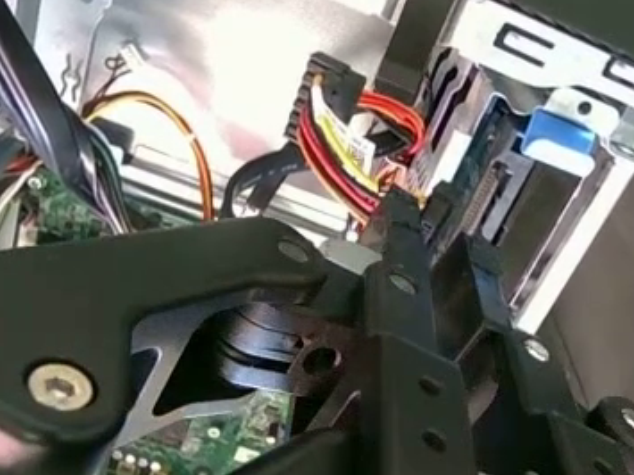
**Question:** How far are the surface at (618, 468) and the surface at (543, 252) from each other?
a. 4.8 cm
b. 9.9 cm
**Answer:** b

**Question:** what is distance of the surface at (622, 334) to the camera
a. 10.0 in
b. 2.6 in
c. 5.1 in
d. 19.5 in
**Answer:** a

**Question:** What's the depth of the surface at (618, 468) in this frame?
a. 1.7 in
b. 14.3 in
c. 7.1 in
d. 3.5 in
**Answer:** d

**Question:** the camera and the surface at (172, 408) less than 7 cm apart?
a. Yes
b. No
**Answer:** b

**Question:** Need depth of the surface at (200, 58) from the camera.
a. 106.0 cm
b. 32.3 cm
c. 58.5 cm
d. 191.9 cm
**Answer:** b

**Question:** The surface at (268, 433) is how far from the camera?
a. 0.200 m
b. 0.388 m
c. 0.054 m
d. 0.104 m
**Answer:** b

